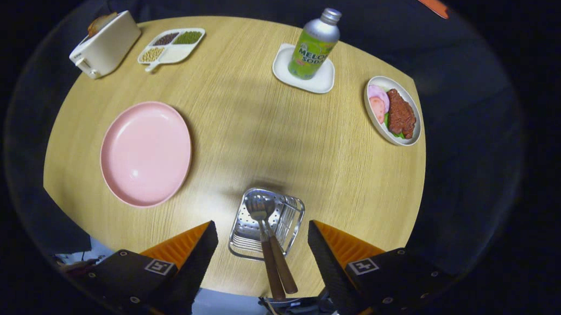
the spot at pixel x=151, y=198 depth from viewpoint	24.1 cm
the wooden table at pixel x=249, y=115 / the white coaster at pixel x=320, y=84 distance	17.1 cm
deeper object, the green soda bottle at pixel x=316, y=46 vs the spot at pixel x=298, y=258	The spot at pixel x=298, y=258
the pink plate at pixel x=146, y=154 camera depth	25.5 cm
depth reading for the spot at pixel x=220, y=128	29.4 cm
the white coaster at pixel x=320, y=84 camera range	33.9 cm
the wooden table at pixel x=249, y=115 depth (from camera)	30.7 cm
